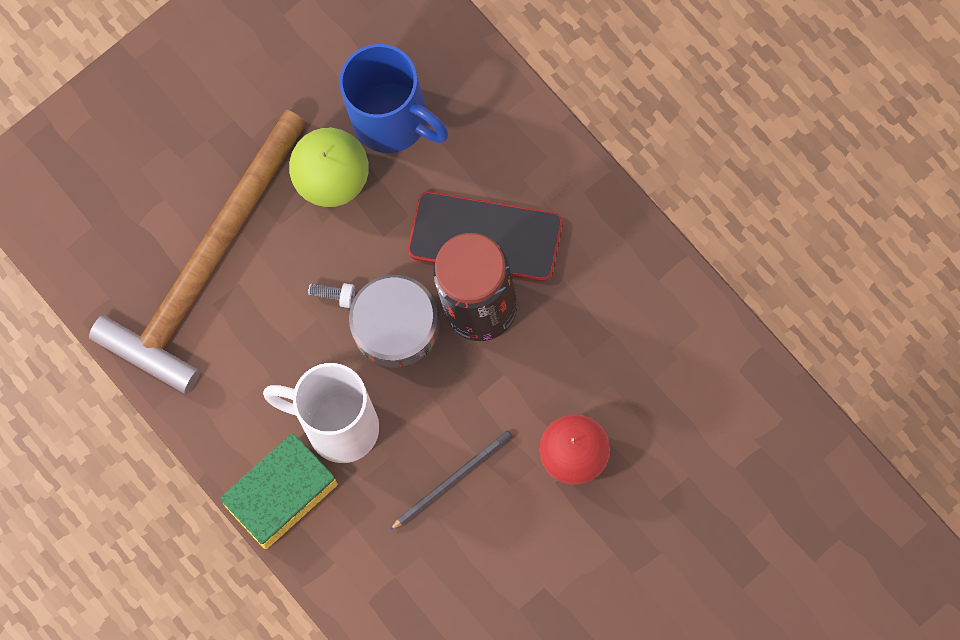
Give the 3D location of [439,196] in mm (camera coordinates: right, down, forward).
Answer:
(-39, -120, 3302)

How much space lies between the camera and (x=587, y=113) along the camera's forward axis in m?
4.085

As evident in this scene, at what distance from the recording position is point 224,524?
156.80 inches

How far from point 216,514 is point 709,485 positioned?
3.073 feet

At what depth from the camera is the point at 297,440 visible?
10.577 ft

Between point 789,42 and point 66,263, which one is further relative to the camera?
point 789,42

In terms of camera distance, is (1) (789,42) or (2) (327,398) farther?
(1) (789,42)

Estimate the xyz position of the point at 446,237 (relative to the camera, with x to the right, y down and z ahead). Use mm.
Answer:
(-32, -80, 3290)

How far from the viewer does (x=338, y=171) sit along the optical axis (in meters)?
3.255

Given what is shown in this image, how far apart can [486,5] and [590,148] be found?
0.852 m

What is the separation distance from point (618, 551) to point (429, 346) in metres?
0.267

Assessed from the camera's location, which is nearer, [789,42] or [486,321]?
[486,321]

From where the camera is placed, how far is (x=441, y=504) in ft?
10.593

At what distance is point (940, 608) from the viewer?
3167 mm

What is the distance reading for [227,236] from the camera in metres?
3.293

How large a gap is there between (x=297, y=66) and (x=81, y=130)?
222mm

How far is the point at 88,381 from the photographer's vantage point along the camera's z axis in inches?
159.11

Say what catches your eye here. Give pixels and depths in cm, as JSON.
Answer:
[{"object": "pencil", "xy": [452, 479], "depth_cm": 322.6}, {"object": "can", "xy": [394, 321], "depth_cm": 324.4}]
